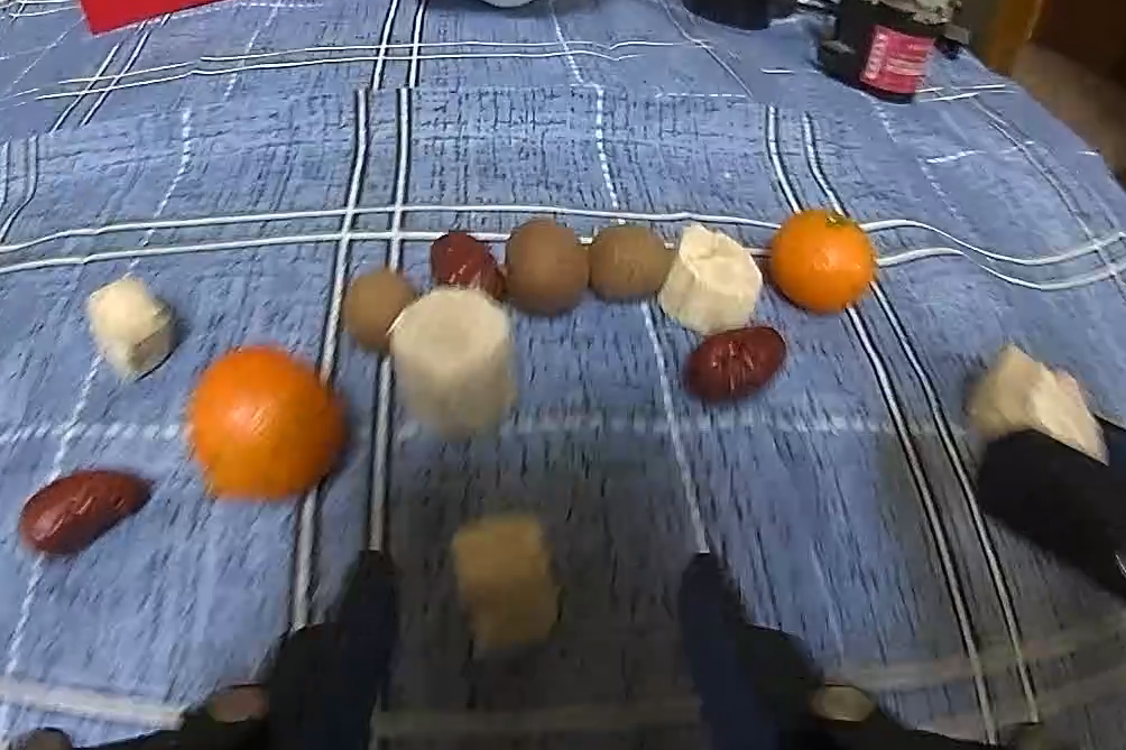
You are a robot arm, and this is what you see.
Does the tan chunk seen at (507, 577) stretch wider than 0.7 centimetres? -> yes
The tan chunk seen at (507, 577) — how long is it (centimetres)? -> Looks like 2.5 centimetres.
